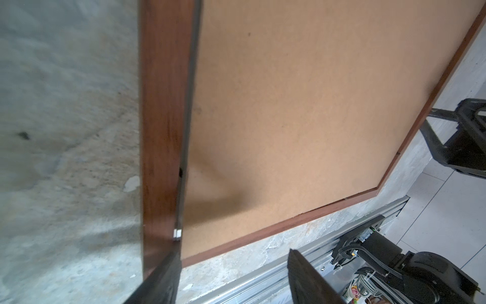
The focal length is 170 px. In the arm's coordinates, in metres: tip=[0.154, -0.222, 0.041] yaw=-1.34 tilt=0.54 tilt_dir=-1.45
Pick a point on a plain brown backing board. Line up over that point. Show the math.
Plain brown backing board: at (162, 114)
Going straight down, the gripper lands at: (213, 223)
Error right in the image ≈ -0.018 m
Error up in the image ≈ 0.071 m
Image right, in the arm's axes = (cos(yaw), sin(yaw)) = (cos(-1.34), sin(-1.34)) = (0.229, -0.973)
Image up, in the arm's axes = (-sin(yaw), cos(yaw)) = (0.973, 0.229)
Move = error right × image right + error up × image up = -0.018 × (0.229, -0.973) + 0.071 × (0.973, 0.229) = (0.065, 0.034) m
Target = tip + move = (0.154, -0.222) + (0.065, 0.034) = (0.219, -0.188) m
Length of the move = √(0.065² + 0.034²) = 0.073 m
Already lined up (within 0.02 m)? 0.073 ≥ 0.02, so no
